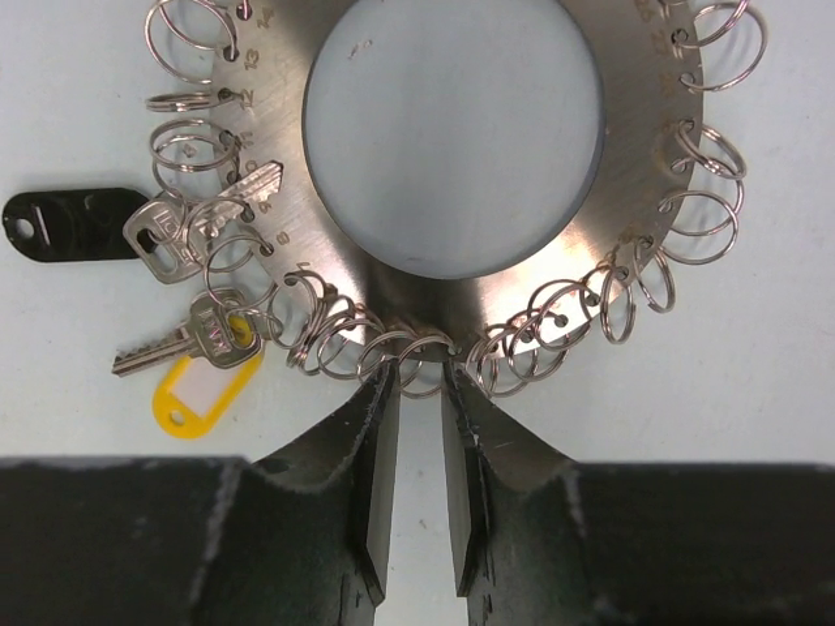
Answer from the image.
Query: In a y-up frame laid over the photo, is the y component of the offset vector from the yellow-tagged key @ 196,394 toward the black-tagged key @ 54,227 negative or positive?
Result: positive
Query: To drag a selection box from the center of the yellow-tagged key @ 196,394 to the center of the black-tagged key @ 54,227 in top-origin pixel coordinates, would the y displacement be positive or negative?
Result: negative
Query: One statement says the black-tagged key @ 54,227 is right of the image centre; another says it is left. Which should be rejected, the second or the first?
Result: the first
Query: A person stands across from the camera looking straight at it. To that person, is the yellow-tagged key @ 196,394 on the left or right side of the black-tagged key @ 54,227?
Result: left
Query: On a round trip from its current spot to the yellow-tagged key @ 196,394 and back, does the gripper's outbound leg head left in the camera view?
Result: yes
